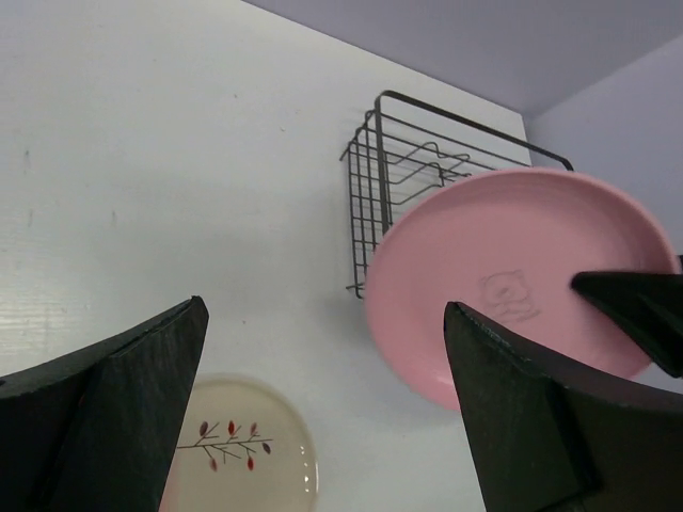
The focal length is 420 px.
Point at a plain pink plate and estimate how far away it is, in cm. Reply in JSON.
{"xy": [512, 245], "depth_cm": 27.8}
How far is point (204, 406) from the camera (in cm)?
39.4
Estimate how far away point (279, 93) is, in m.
0.535
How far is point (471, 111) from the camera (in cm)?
75.9
